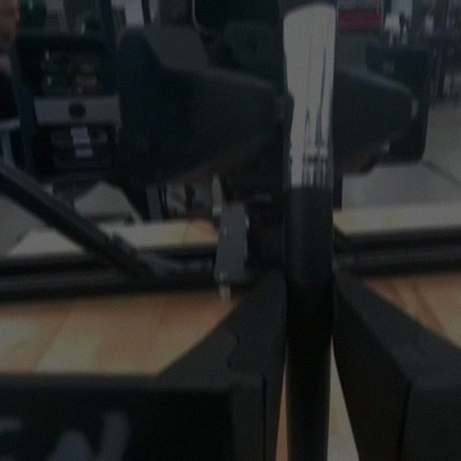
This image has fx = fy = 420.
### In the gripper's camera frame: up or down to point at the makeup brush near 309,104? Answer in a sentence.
In the wrist camera image, pointing straight at the makeup brush near 309,104 requires the gripper to move up.

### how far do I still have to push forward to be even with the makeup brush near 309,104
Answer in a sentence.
The along-axis distance from the fingertips to the makeup brush near 309,104 works out to 1.1 centimetres.

